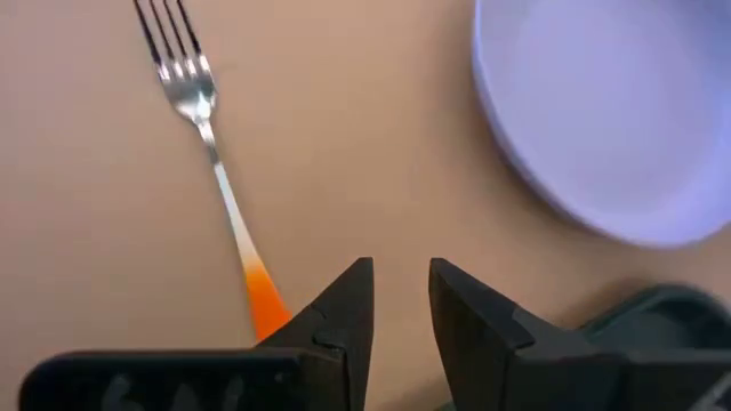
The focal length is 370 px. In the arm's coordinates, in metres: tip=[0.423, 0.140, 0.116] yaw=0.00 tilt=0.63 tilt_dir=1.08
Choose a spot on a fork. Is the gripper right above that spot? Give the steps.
Fork: pixel (217, 170)
Where the gripper would land: (327, 279)
Error right in the image ≈ -0.061 m
Error up in the image ≈ 0.057 m
Image right, in the arm's axes = (cos(yaw), sin(yaw)) = (cos(0.00), sin(0.00)) = (1.000, 0.000)
Image up, in the arm's axes = (-sin(yaw), cos(yaw)) = (0.000, 1.000)
Move = error right × image right + error up × image up = -0.061 × (1.000, 0.000) + 0.057 × (0.000, 1.000) = (-0.061, 0.057) m
New position = tip + move = (0.423, 0.140) + (-0.061, 0.057) = (0.362, 0.197) m
Length of the move = √((-0.061)² + 0.057²) = 0.083 m
Lined up (within 0.02 m)? 0.083 ≥ 0.02, so no
